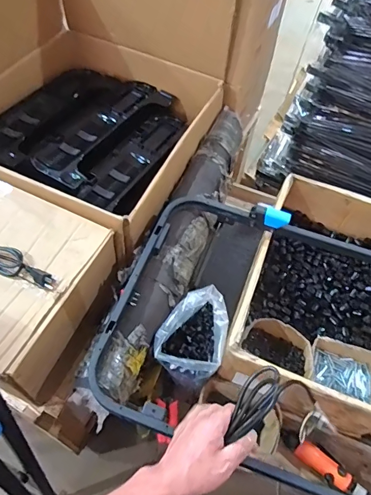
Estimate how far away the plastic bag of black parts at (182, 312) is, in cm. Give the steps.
Edges: (222, 295), (160, 364)
Real span ≈ 19.5 cm
Span in pixels = √((222 − 160)² + (364 − 295)²) = 93 px
Focal length ≈ 390 px
Depth = focal length × real span / span in pixels = 390 × 19.5 / 93 = 81.8 cm
